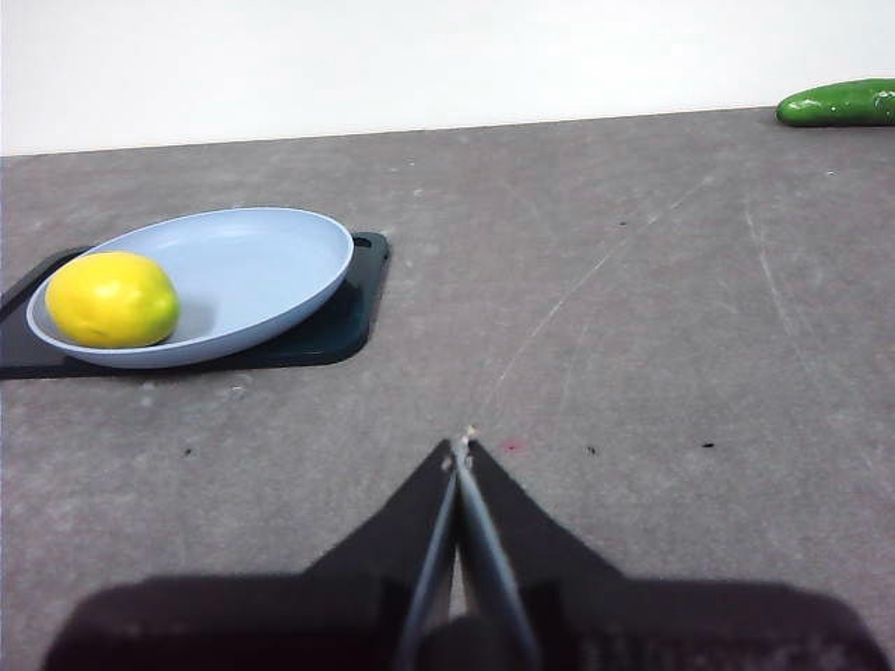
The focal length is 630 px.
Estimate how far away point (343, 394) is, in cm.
34.4
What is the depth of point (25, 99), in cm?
72.3
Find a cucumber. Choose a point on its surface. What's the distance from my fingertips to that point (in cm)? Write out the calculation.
Where the fingertips would meet: pixel (463, 484), depth ≈ 12.3 cm
Cucumber: pixel (839, 102), depth ≈ 62.0 cm
Forward = object depth - fingertip depth = 62.0 - 12.3 = 49.7 cm
Right of the fingertips ≈ 37.2 cm
Down from the fingertips ≈ -25.6 cm
Distance = √(forward² + right² + down²) = √(49.7² + 37.2² + (-25.6)²) = 67.2 cm
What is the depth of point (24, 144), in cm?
75.2
